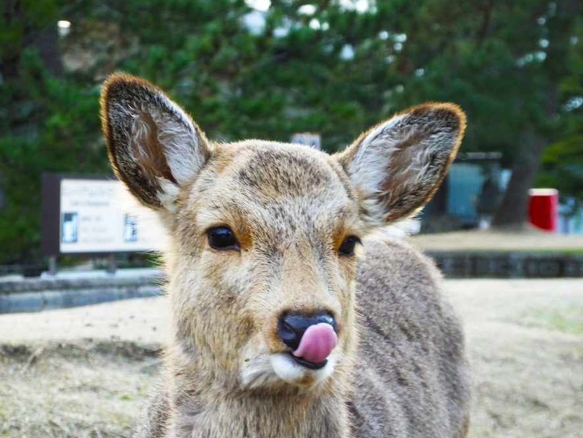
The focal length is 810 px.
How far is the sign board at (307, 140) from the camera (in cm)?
960.2
